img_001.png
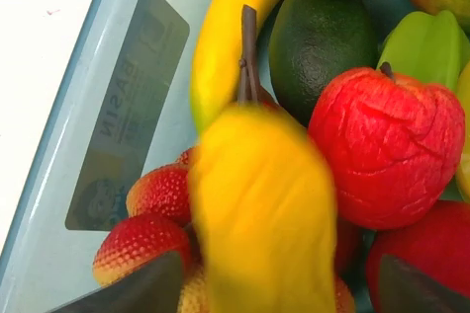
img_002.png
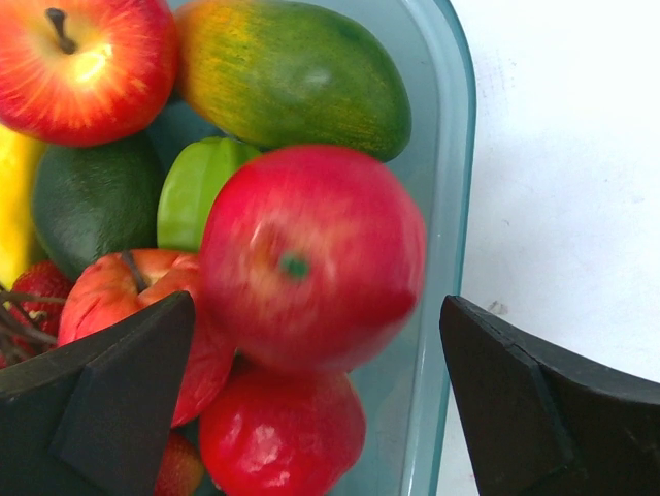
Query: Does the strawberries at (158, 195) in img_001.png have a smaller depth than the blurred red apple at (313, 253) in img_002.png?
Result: No.
